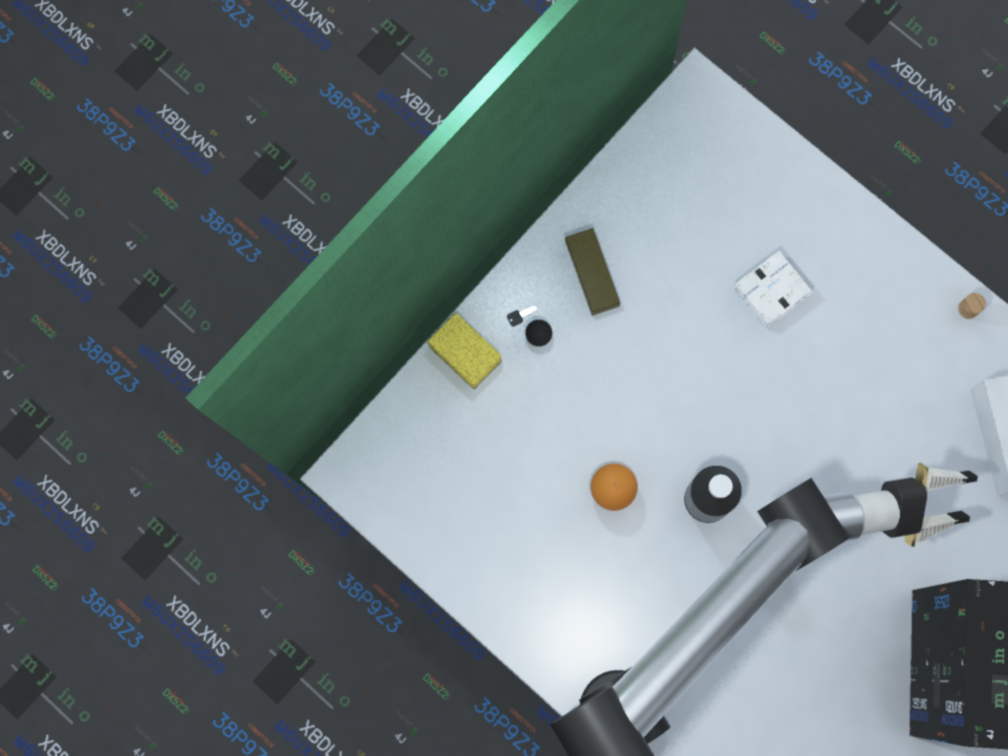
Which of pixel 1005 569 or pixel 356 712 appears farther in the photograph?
pixel 356 712

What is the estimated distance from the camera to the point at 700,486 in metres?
2.148

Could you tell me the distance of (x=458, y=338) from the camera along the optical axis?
7.513 ft

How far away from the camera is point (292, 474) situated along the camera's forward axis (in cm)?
242.3

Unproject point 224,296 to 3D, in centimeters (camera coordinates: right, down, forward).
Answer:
(-56.6, -16.5, 324.0)

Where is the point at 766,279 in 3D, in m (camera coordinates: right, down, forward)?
(0.378, -0.143, 2.305)

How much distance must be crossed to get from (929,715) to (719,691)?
0.952 feet

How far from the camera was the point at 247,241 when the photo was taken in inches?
128.32

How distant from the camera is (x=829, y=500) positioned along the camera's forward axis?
80.43 inches

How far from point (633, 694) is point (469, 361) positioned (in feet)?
2.082

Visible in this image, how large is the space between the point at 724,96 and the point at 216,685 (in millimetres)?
1528

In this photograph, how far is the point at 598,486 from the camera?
2.233m

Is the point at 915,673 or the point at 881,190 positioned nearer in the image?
the point at 915,673

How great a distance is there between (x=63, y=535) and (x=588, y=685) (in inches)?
54.28

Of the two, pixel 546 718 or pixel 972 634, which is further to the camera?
pixel 546 718

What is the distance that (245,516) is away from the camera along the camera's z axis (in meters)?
3.160

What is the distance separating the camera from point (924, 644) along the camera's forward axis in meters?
2.156
